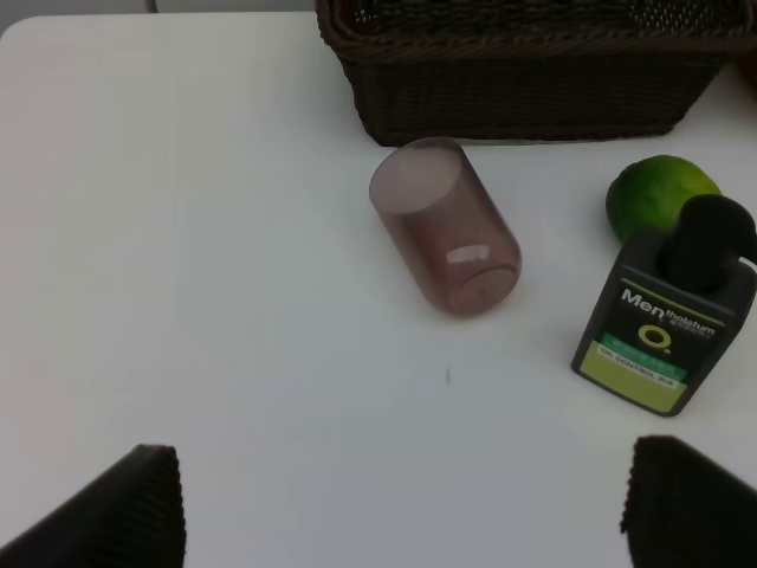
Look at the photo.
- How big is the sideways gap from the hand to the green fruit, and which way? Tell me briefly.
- Just about 16.6 cm to the right.
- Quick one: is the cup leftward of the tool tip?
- nope
